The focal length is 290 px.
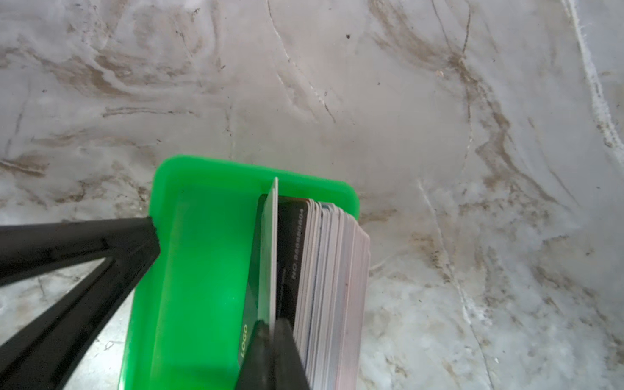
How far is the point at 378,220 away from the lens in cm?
18.7

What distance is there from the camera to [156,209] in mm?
105

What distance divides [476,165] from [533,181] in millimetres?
39

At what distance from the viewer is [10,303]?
14.2 cm

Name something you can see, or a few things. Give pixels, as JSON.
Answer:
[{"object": "card", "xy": [273, 250]}]

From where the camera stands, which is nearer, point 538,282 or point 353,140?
point 353,140

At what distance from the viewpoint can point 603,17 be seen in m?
0.22

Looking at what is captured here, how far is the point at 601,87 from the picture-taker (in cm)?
22.0

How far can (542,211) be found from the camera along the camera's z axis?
0.21m

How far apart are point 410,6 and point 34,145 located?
0.25 metres

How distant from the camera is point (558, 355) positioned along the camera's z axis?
0.21m

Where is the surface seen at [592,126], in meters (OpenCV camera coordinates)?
(0.185, -0.044, 0.217)

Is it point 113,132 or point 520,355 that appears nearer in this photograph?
point 113,132

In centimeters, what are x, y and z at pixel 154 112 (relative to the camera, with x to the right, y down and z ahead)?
(-9.6, -4.7, 15.9)

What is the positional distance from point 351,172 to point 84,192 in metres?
0.16

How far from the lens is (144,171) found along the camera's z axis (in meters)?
0.16

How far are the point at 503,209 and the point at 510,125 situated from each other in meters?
0.05
